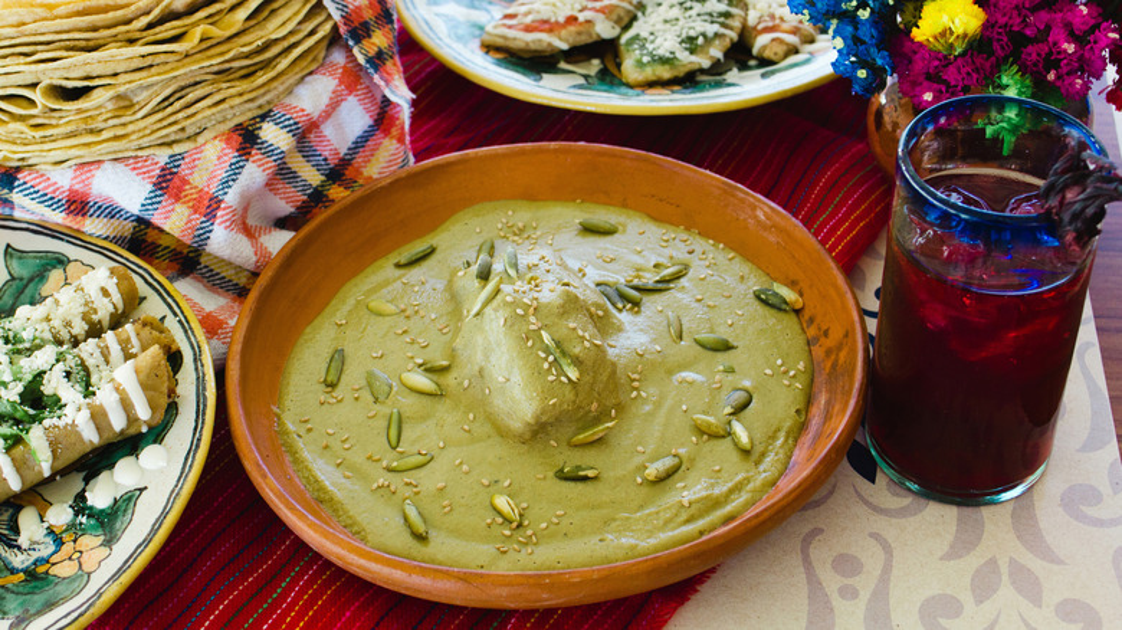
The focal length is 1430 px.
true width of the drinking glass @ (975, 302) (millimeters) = 66
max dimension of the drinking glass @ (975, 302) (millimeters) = 133
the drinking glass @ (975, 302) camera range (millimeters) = 449
